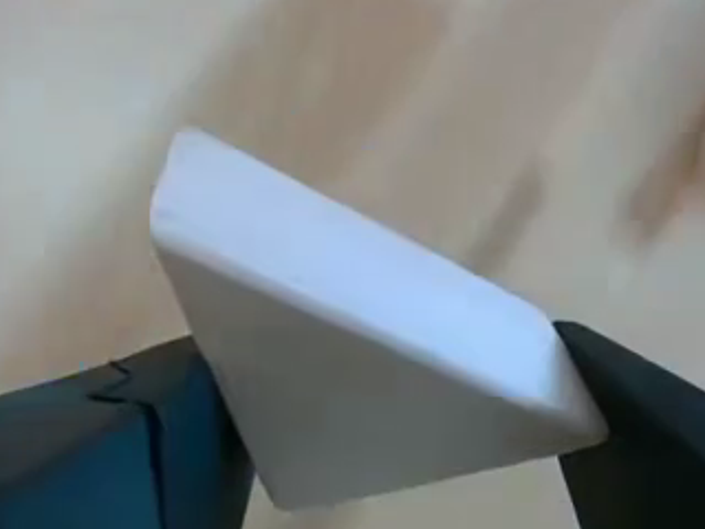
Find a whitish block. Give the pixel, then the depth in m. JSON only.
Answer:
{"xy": [360, 362], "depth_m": 0.083}

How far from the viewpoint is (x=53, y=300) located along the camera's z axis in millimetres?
192

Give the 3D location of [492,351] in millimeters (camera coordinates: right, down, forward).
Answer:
(16, 10, 85)

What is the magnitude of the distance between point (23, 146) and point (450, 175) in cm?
12.0

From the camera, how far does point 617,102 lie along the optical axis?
0.712ft

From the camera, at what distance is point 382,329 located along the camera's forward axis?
3.15 inches

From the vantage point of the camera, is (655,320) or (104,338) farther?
(655,320)

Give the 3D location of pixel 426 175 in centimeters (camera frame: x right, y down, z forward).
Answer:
(2.1, -2.6, 20.8)

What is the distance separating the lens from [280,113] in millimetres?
201

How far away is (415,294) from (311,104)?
12.9cm

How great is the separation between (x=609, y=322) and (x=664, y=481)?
0.15m

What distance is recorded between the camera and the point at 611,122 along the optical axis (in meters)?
0.22

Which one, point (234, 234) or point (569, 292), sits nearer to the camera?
point (234, 234)

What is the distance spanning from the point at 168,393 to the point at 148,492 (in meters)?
0.01

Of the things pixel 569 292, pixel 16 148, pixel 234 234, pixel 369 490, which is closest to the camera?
pixel 234 234

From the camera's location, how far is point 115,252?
0.638 ft

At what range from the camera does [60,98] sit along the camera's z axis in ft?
0.63

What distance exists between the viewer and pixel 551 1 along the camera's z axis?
0.699 ft
